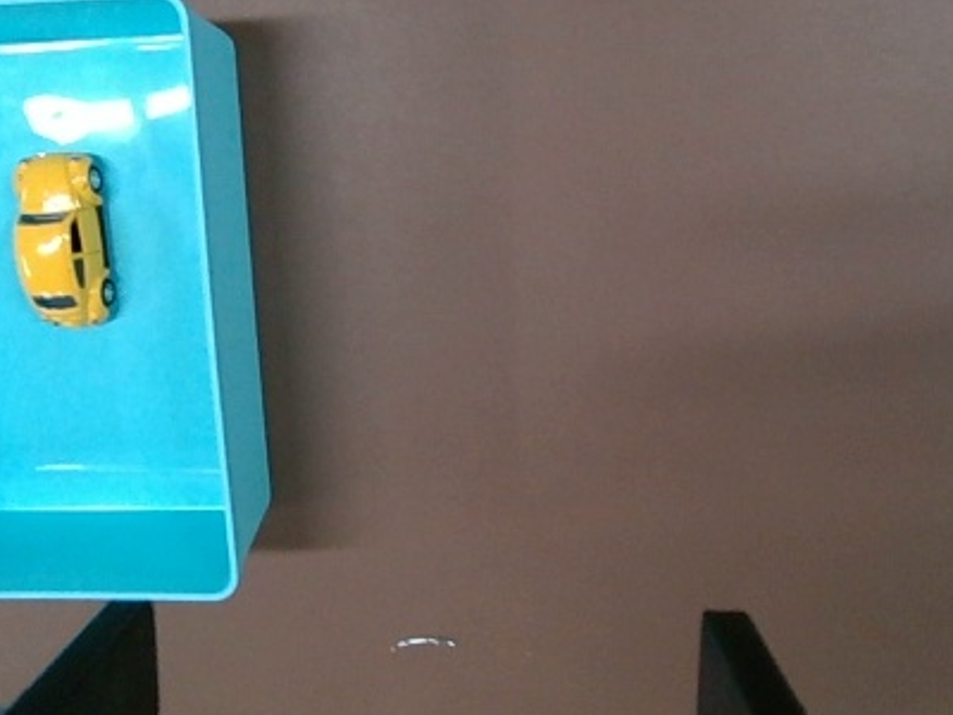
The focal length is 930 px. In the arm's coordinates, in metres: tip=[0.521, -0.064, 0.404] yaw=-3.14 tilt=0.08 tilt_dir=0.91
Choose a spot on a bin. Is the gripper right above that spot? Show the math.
Bin: at (234, 303)
Going straight down, the gripper lands at: (507, 311)
Error right in the picture ≈ -0.154 m
Error up in the picture ≈ 0.013 m
Picture right, in the arm's axes = (cos(yaw), sin(yaw)) = (cos(-3.14), sin(-3.14)) = (-1.000, -0.002)
Picture up, in the arm's axes = (-sin(yaw), cos(yaw)) = (0.002, -1.000)
Move = error right · picture right + error up · picture up = -0.154 · (-1.000, -0.002) + 0.013 · (0.002, -1.000) = (0.154, -0.013) m
Target = tip + move = (0.521, -0.064) + (0.154, -0.013) = (0.675, -0.077) m
Distance to move = √(0.154² + (-0.013)²) = 0.155 m
Lined up (within 0.02 m)? 0.155 ≥ 0.02, so no
